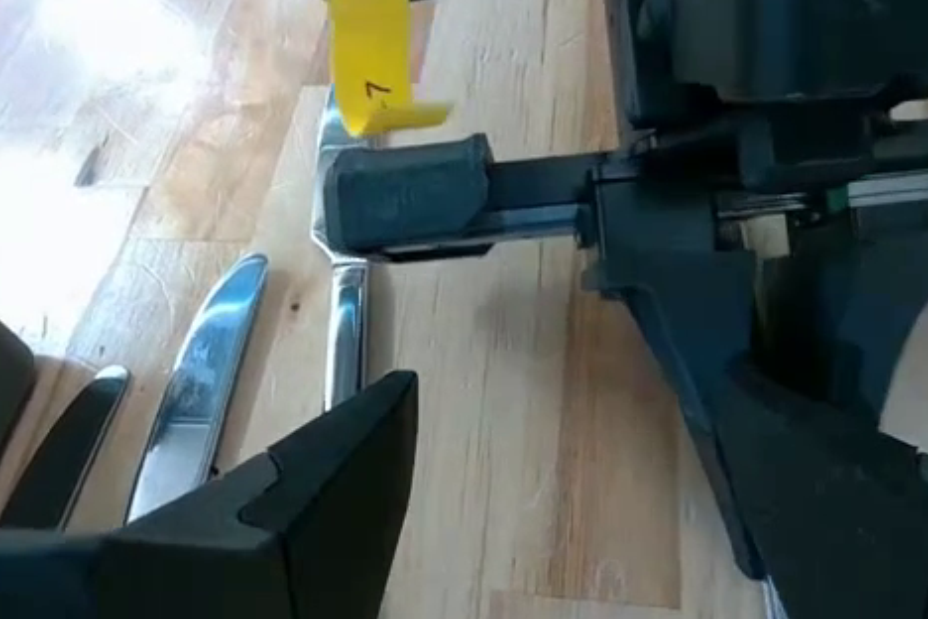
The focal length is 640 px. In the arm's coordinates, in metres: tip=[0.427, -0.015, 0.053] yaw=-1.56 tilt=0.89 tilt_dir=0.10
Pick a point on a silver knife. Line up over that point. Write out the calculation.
Silver knife: pixel (181, 449)
Where the gripper would land: (582, 482)
Offset right in the image ≈ -0.106 m
Offset up in the image ≈ 0.010 m
Image right, in the arm's axes = (cos(yaw), sin(yaw)) = (cos(-1.56), sin(-1.56)) = (0.011, -1.000)
Image up, in the arm's axes = (-sin(yaw), cos(yaw)) = (1.000, 0.011)
Move = offset right · image right + offset up · image up = -0.106 · (0.011, -1.000) + 0.010 · (1.000, 0.011) = (0.009, 0.106) m
New position = tip + move = (0.427, -0.015) + (0.009, 0.106) = (0.436, 0.091) m
Length of the move = √(0.009² + 0.106²) = 0.106 m
Already lined up (within 0.02 m)? 0.106 ≥ 0.02, so no
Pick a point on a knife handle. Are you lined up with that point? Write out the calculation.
Knife handle: pixel (348, 302)
Where the gripper would land: (582, 482)
Offset right in the image ≈ -0.064 m
Offset up in the image ≈ 0.053 m
Image right, in the arm's axes = (cos(yaw), sin(yaw)) = (cos(-1.56), sin(-1.56)) = (0.011, -1.000)
Image up, in the arm's axes = (-sin(yaw), cos(yaw)) = (1.000, 0.011)
Move = offset right · image right + offset up · image up = -0.064 · (0.011, -1.000) + 0.053 · (1.000, 0.011) = (0.052, 0.065) m
New position = tip + move = (0.427, -0.015) + (0.052, 0.065) = (0.479, 0.050) m
Length of the move = √(0.052² + 0.065²) = 0.083 m
Lined up (within 0.02 m)? 0.083 ≥ 0.02, so no
